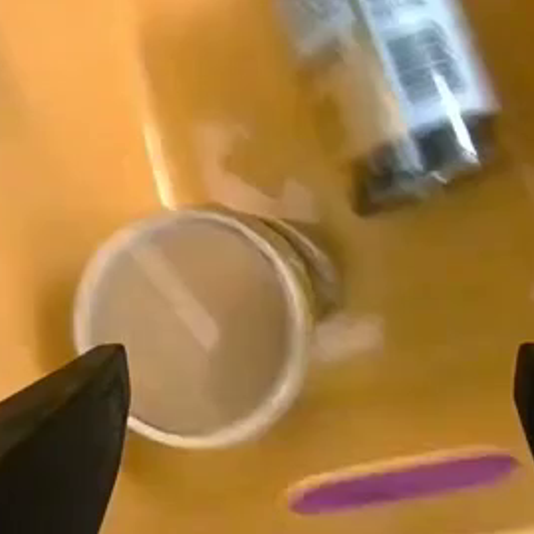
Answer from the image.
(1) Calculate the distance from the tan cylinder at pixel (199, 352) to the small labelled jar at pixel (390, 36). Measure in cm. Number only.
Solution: 10.9
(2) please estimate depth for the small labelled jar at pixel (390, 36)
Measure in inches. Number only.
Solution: 7.5
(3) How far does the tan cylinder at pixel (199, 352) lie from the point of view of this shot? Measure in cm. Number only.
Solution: 15.3
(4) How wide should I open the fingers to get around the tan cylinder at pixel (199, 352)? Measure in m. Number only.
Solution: 0.060
